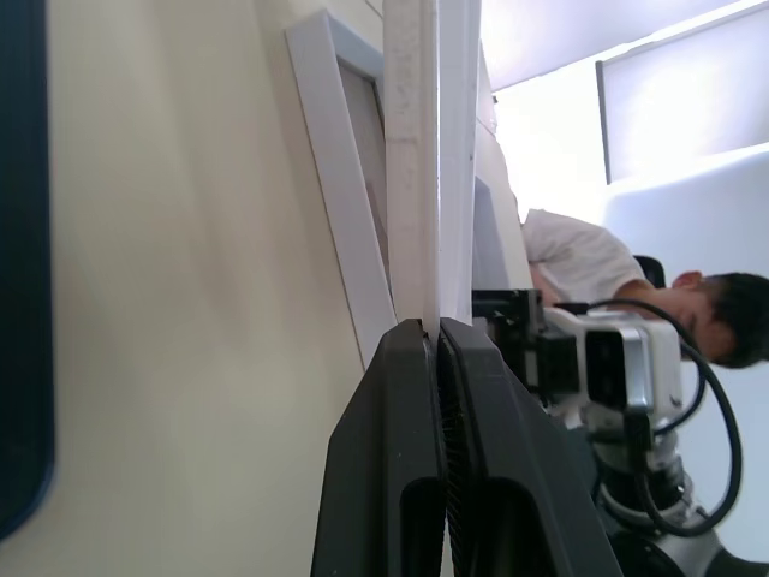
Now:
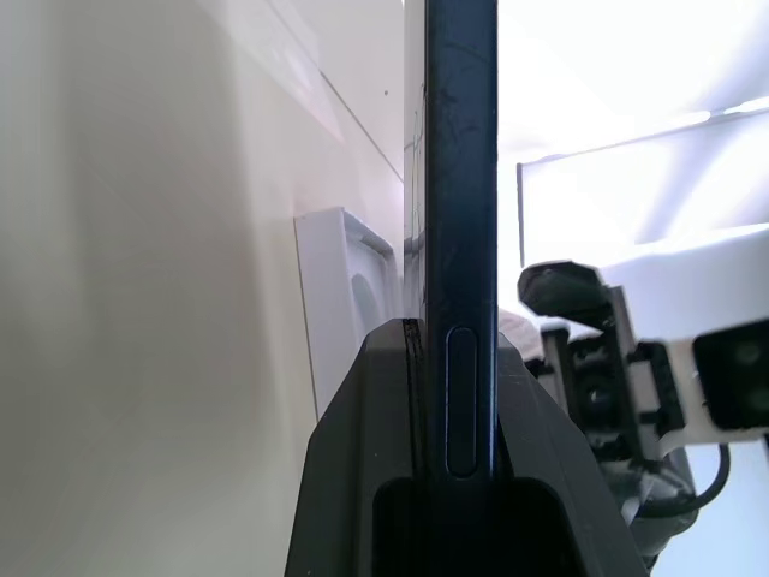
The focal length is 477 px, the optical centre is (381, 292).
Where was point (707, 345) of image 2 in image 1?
moved
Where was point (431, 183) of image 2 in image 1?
on the gripper
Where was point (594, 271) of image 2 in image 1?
moved
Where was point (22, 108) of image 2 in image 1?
out of view
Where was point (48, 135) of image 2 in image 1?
out of view
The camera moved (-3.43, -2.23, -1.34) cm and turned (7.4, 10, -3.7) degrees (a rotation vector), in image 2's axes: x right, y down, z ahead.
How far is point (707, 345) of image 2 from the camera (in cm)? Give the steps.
Match in image 1: it moved, so can't triangulate
Estimated depth ~ 19.9 cm
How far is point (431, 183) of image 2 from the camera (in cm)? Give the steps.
Match in image 1: it moves with the camera, so can't triangulate
Estimated depth ~ 6.0 cm
